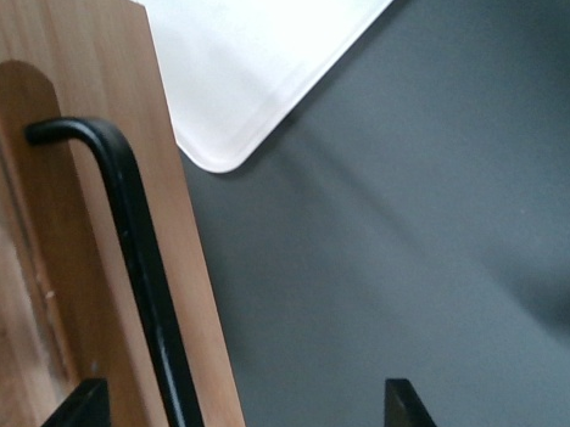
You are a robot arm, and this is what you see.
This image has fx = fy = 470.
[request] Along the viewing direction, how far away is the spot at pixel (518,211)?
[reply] roughly 358 millimetres
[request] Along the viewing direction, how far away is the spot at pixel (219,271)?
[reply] roughly 440 millimetres
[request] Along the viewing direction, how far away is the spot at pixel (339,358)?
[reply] roughly 425 millimetres
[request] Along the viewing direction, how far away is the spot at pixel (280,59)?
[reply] roughly 380 millimetres
